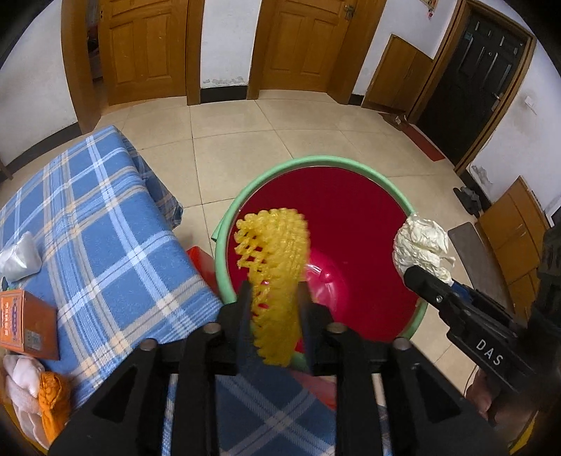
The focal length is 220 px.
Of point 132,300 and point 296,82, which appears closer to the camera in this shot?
point 132,300

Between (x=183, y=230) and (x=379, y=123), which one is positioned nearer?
(x=183, y=230)

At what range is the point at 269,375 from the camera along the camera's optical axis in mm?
112

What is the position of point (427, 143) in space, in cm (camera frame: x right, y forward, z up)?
(157.9, 174.1, 93.9)

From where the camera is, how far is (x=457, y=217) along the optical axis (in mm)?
1161

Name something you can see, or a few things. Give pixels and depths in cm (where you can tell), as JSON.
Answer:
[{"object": "yellow foam net", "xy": [274, 253]}, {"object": "white wad", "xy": [19, 256]}, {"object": "orange box", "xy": [25, 323]}, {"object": "blue plaid cloth", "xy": [105, 228], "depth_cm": 14.1}]

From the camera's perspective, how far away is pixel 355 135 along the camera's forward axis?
1397mm

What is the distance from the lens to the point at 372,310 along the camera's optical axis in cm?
28.5

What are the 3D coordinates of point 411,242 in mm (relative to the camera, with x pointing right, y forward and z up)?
(106, 148, -8)

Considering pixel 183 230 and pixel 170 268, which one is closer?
pixel 170 268

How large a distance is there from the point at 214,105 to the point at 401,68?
1.810 meters

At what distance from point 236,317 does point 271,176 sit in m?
0.201

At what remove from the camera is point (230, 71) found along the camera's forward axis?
3.858 ft

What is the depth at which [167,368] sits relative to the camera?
0.060 metres

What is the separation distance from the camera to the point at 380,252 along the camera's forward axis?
30.6 cm

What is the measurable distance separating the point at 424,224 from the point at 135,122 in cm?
165.2

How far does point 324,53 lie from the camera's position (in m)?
1.415

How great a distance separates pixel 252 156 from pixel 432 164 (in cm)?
157.6
